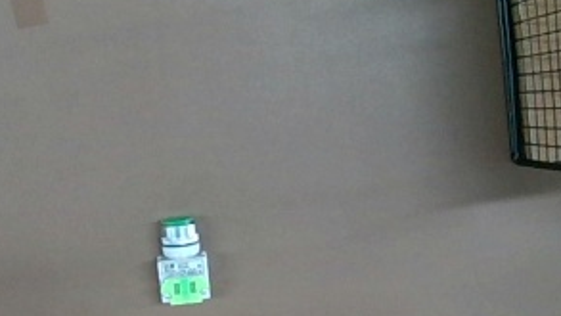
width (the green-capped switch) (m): 0.037
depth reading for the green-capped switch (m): 0.553
